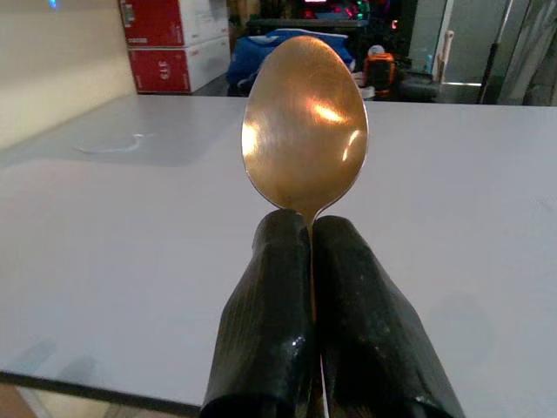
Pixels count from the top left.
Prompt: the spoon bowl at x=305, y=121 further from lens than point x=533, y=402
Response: no

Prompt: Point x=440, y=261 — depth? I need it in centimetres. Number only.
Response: 28.7

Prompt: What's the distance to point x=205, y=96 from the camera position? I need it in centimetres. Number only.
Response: 85.5

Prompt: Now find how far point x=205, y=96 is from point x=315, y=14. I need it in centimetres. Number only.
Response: 66.1

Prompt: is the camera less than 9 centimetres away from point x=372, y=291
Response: yes

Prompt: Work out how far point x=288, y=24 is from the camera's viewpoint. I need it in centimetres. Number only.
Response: 112.3

